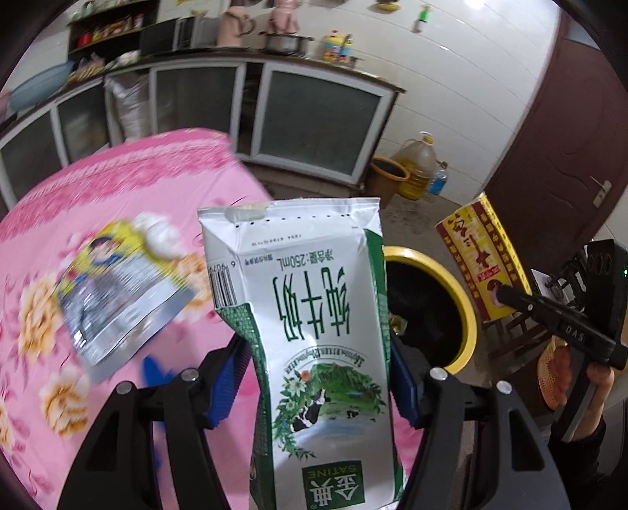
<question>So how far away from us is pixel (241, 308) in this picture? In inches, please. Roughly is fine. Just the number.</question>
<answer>3</answer>
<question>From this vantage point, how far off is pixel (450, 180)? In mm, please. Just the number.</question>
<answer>1724</answer>
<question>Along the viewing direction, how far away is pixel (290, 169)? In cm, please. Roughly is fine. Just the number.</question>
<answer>125</answer>
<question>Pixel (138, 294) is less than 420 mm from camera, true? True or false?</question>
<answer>true</answer>
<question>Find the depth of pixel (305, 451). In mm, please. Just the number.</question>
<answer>70</answer>
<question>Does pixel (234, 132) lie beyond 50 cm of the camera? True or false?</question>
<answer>true</answer>
